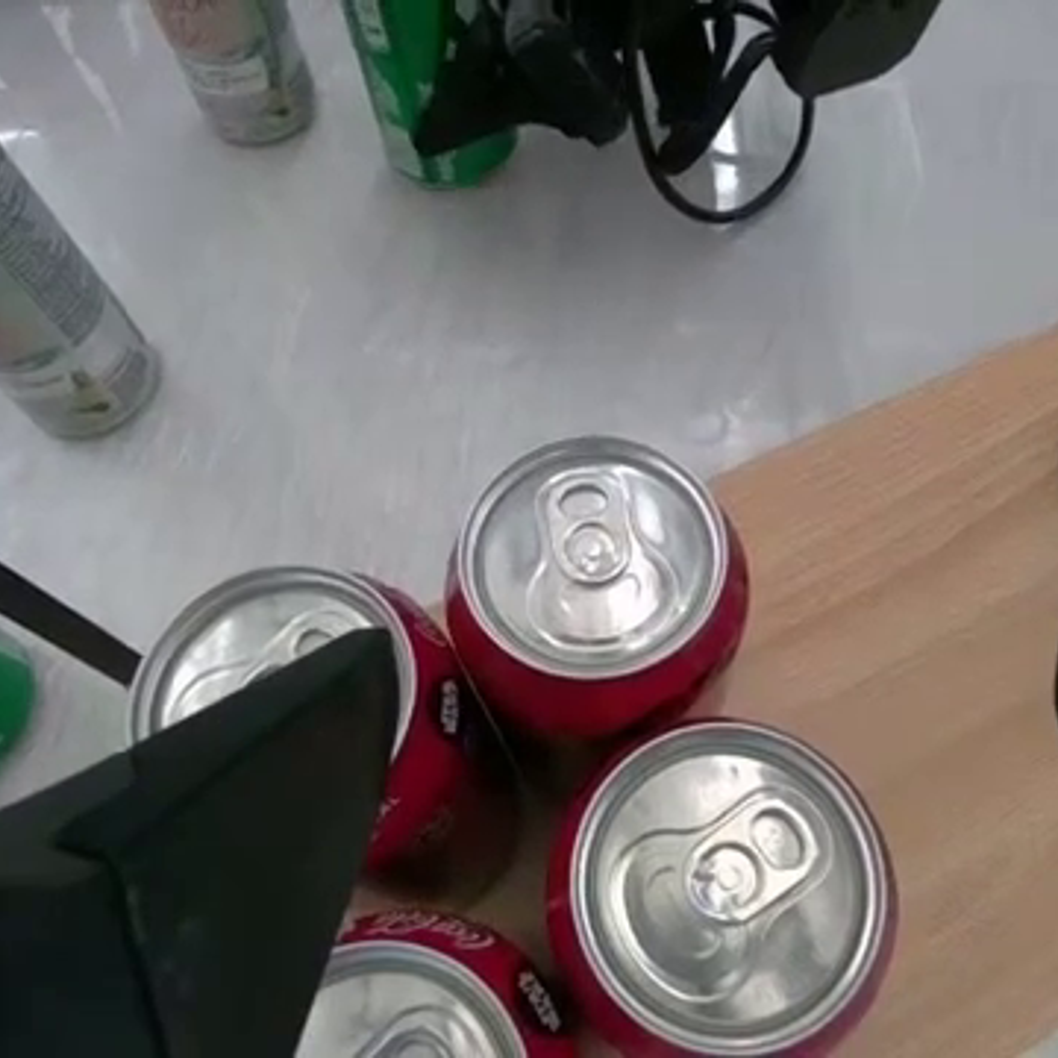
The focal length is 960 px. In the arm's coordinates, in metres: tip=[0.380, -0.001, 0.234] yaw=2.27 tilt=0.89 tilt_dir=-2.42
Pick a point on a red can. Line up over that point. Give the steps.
Red can: at (718, 883)
Where the gripper would land: (710, 834)
Offset right in the picture ≈ 0.001 m
Offset up in the picture ≈ -0.008 m
Picture right, in the arm's axes = (cos(yaw), sin(yaw)) = (cos(2.27), sin(2.27)) = (-0.644, 0.765)
Picture up, in the arm's axes = (-sin(yaw), cos(yaw)) = (-0.765, -0.644)
Move = offset right * picture right + offset up * picture up = 0.001 * (-0.644, 0.765) + (-0.008) * (-0.765, -0.644) = (0.005, 0.006) m
Target = tip + move = (0.380, -0.001) + (0.005, 0.006) = (0.385, 0.005) m
Length of the move = sqrt(0.005^2 + 0.006^2) = 0.008 m
Lined up before moving (within 0.02 m)? 0.008 < 0.02, so yes
